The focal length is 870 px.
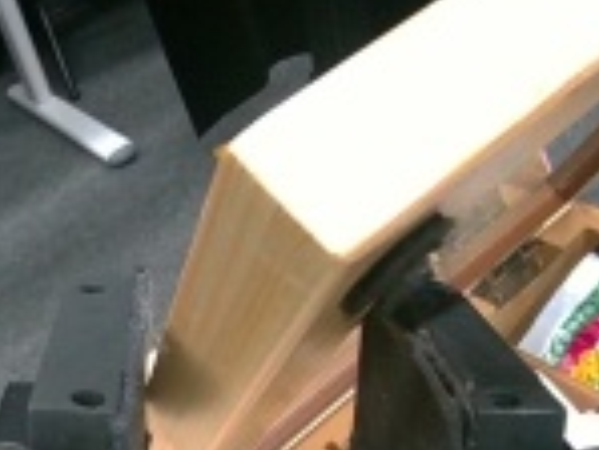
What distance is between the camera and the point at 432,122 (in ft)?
0.249

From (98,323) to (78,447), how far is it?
20 millimetres

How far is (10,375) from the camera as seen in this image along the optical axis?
1326mm

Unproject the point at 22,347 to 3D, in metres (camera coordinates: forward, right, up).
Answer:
(1.378, -0.457, -0.202)

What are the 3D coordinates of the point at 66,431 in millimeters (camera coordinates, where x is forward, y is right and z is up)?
(74, -21, -18)

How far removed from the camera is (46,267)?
1537mm

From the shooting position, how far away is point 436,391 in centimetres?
8.3

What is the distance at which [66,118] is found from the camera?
1851mm

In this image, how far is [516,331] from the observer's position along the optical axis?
329 mm

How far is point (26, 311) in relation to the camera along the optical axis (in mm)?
1443

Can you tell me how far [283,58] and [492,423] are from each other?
1661 mm

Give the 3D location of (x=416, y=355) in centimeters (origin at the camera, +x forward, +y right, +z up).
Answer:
(8.9, 1.1, -1.3)

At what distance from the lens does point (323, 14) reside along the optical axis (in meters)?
1.509

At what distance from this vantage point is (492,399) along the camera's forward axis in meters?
0.079
